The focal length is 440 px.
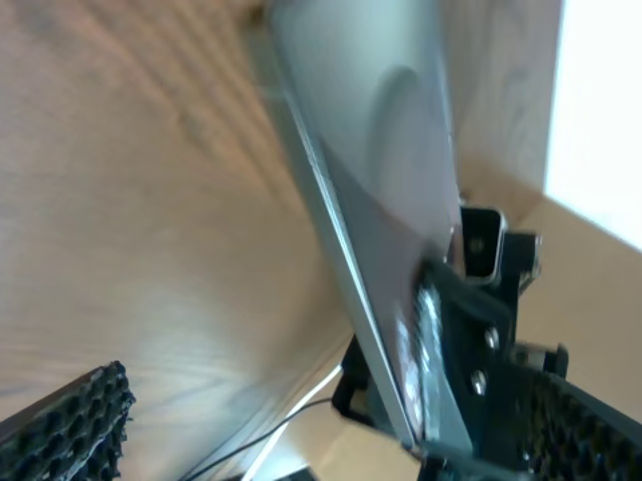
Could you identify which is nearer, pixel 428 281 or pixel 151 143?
pixel 428 281

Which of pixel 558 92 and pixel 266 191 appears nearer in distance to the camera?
pixel 266 191

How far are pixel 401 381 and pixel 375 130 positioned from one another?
0.273 ft

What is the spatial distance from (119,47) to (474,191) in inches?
21.60

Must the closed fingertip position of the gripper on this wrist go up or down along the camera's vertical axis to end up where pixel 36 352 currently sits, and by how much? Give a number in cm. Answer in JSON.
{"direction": "down", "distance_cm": 3.2}

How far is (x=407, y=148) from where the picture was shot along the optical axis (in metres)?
0.124

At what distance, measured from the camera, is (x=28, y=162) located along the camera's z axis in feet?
0.638

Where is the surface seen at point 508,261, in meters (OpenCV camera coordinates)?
(0.099, 0.011, 0.225)

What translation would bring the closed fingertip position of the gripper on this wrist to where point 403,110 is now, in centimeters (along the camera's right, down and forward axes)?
(2.0, -7.0, 2.3)

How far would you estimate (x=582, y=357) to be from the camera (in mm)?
831

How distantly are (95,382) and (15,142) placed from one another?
0.148 meters

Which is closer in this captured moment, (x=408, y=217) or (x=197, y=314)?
(x=408, y=217)

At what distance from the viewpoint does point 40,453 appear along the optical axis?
6.9 cm

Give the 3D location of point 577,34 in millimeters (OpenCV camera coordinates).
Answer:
(297, -240, 488)

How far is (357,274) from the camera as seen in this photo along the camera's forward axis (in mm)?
108

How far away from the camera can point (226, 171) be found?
27.8 cm

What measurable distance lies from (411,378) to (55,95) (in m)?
0.182

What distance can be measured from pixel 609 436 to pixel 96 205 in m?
0.236

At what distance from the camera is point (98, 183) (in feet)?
0.732

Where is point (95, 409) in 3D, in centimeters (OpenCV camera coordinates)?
(-4.2, 3.2, 8.3)

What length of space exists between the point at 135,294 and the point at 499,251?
22.6cm

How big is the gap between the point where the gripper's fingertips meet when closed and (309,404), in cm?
65.6

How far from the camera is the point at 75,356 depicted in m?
0.286

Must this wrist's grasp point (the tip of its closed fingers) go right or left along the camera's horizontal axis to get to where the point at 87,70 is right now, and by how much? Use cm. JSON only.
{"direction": "left", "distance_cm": 10.2}

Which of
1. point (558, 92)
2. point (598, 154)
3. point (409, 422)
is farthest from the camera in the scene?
point (598, 154)

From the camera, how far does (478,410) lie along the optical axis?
162 millimetres

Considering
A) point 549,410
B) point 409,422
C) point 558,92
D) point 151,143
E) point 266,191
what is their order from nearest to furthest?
1. point 549,410
2. point 409,422
3. point 151,143
4. point 266,191
5. point 558,92
